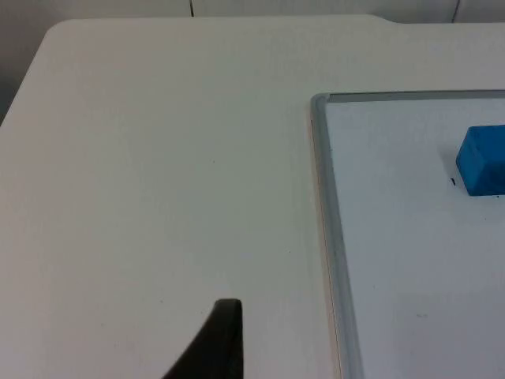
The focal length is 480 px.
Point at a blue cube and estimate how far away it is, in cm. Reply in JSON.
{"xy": [483, 160], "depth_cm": 45.5}
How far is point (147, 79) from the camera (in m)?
0.628
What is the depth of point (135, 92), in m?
0.611
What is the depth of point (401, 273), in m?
0.434
